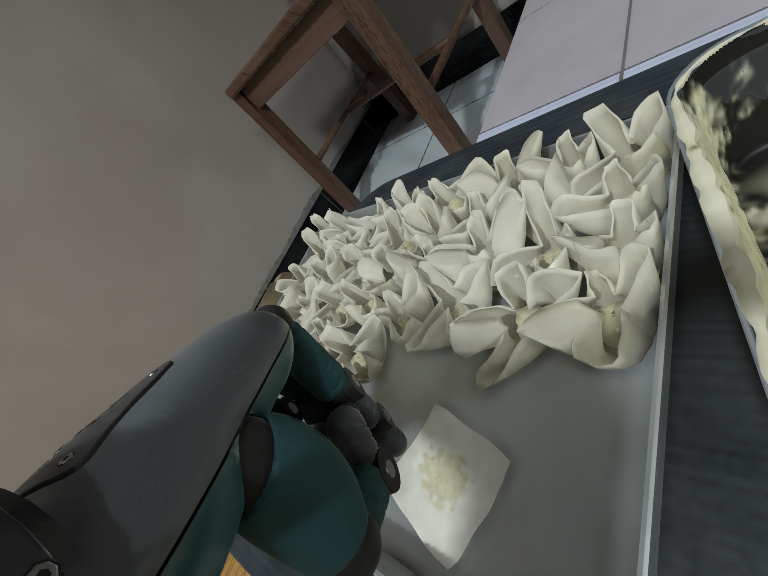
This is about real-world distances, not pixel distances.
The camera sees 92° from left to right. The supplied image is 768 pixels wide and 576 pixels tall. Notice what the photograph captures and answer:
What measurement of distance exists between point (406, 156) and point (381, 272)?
91.7cm

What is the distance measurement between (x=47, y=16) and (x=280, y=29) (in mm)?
507

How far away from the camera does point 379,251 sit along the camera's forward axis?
283 mm

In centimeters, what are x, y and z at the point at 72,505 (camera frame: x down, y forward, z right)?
(3.6, 6.2, -5.2)

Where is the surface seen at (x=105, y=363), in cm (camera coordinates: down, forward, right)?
(15.5, 75.3, -57.0)

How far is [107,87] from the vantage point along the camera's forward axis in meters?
0.794

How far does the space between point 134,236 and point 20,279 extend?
0.202 m

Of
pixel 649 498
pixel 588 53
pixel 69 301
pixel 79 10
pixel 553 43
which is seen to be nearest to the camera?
pixel 649 498

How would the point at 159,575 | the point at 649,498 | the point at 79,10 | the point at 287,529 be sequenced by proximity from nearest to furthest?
the point at 159,575, the point at 287,529, the point at 649,498, the point at 79,10

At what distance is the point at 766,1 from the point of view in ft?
1.106

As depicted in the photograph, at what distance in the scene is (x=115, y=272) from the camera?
0.777m

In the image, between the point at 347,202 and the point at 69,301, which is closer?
the point at 69,301

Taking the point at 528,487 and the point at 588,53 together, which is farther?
the point at 588,53

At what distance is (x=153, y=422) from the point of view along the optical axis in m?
0.077

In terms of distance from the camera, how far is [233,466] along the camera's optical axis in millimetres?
80

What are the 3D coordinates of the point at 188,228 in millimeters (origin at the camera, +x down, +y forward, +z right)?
(-143, 882, -469)

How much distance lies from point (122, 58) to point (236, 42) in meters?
0.303

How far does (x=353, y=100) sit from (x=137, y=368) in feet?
2.908

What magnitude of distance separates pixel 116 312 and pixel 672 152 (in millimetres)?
927

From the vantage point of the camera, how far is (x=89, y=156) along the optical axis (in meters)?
0.763

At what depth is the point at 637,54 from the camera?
16.31 inches

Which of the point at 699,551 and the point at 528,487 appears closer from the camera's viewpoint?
the point at 699,551

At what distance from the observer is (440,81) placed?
46.99 inches
